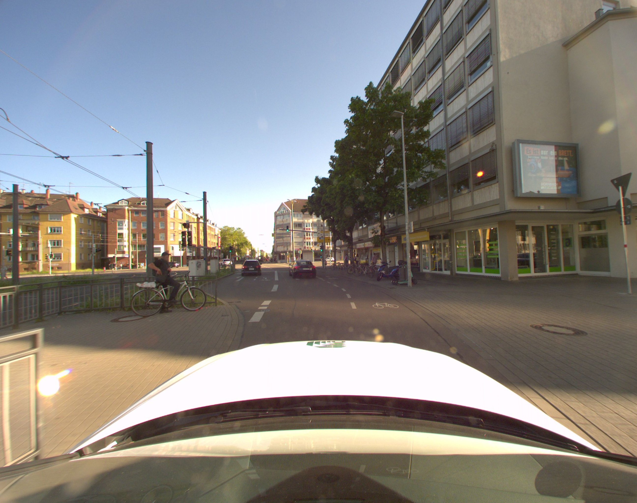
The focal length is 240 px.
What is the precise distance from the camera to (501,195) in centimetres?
1222

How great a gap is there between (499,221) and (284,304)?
11.7 meters

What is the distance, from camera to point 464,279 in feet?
42.4

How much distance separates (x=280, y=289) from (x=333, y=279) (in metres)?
6.24

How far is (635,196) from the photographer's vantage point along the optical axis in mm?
11123

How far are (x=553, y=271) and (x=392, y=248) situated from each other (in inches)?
516

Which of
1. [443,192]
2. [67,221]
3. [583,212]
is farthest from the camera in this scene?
[67,221]

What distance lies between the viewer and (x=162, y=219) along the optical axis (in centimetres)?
6762

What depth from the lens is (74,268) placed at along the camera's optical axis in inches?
2417

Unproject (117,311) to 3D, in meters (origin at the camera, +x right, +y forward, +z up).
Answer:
(-5.94, 6.89, -1.76)

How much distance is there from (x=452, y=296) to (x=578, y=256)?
10.2 metres

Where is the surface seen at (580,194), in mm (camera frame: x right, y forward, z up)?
(13441, 12441, 2864)

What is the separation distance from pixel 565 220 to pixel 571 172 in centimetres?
244

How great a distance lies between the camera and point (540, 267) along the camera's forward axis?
12343 millimetres

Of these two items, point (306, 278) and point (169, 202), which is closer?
point (306, 278)

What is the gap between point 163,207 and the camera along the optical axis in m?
68.0

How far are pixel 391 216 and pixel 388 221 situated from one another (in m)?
0.61

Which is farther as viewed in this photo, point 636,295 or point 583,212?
point 583,212

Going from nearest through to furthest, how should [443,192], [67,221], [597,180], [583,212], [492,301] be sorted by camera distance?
1. [492,301]
2. [583,212]
3. [597,180]
4. [443,192]
5. [67,221]

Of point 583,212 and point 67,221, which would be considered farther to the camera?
point 67,221

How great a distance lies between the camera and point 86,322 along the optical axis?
5.76 m

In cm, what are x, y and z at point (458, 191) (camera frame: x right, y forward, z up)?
(1021, 1795, 436)

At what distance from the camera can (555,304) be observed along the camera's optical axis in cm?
677
